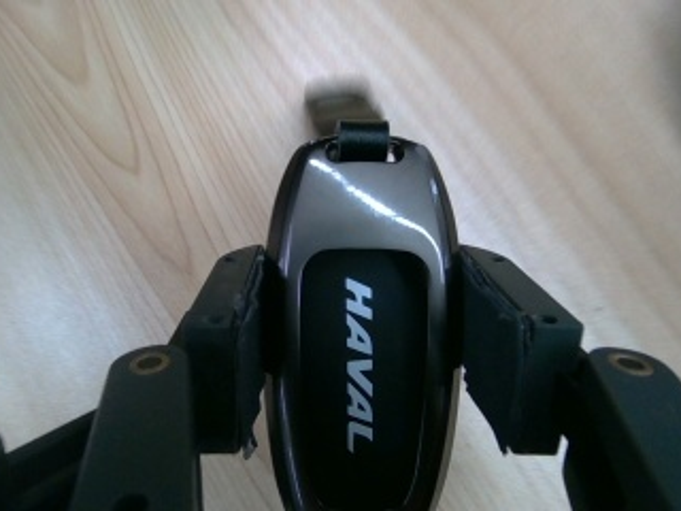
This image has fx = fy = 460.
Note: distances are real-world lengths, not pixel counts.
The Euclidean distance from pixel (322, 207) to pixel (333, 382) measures 31 mm.
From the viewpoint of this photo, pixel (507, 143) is 156 mm away.
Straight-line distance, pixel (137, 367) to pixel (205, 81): 123 mm.
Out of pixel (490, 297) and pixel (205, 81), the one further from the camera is pixel (205, 81).
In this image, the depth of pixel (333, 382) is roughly 83 mm.
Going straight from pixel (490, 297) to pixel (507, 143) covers 94 mm.
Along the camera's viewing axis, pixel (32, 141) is 156 mm out.
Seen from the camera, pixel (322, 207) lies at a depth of 82 mm.
